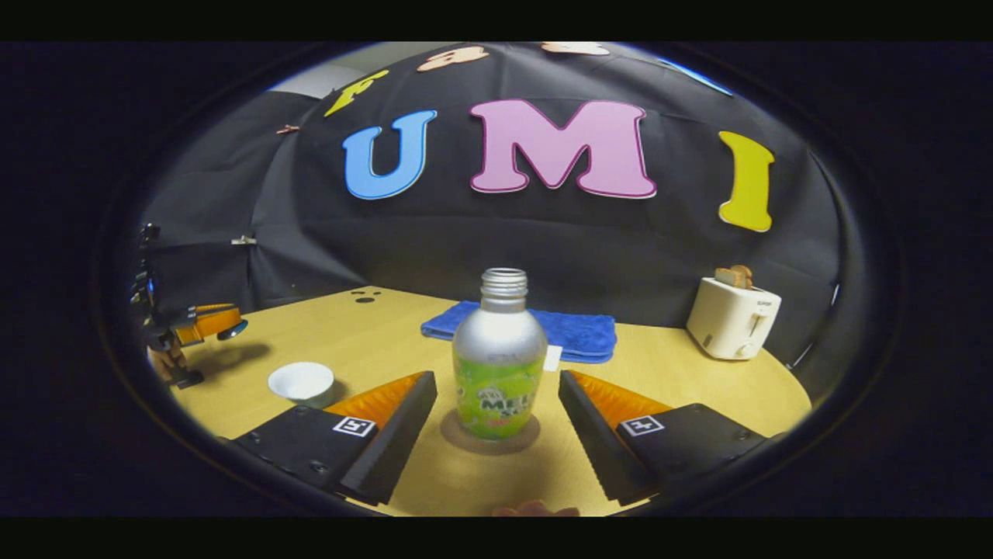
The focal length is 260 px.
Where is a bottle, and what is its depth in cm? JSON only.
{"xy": [498, 342], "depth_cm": 15.4}
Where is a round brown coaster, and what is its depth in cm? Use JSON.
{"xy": [456, 435], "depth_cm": 19.3}
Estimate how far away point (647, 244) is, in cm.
42.5
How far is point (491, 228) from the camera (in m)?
0.53
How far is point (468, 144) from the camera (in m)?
0.45
